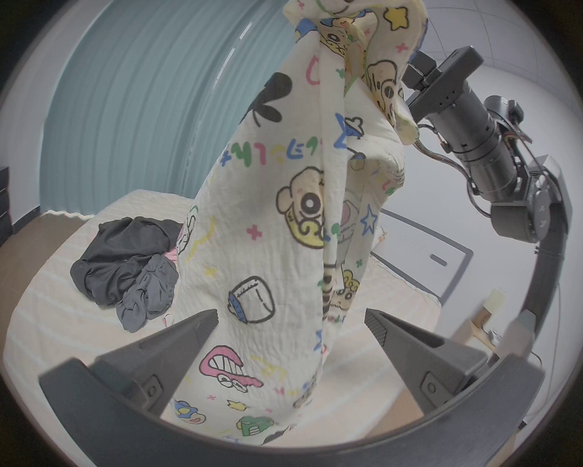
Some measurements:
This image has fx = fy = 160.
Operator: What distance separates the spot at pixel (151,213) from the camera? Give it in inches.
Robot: Around 24.8 in.
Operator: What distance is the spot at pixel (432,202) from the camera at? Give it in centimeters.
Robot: Around 100.9 cm.
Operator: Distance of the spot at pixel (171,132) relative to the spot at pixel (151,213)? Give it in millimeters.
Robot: Around 873 mm.
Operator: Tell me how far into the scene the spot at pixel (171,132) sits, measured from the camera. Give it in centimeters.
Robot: Around 97.6 cm.
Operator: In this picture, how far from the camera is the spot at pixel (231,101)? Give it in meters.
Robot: Around 1.097 m.
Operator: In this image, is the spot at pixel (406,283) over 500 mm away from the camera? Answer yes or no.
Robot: Yes.
